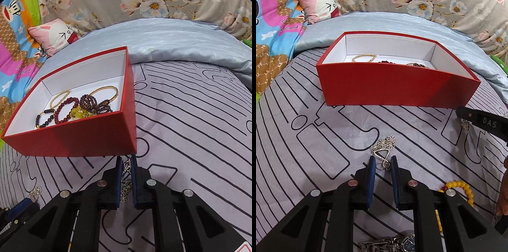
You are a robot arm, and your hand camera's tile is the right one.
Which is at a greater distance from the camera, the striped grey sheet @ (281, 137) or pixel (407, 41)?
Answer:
Pixel (407, 41)
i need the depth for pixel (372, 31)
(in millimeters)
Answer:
219 millimetres
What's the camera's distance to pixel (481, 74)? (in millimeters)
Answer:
334 millimetres
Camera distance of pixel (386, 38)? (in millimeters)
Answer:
234 millimetres
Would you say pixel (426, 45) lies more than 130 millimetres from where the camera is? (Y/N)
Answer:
Y
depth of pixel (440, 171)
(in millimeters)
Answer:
125 millimetres
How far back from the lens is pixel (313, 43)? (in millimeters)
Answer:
265 millimetres
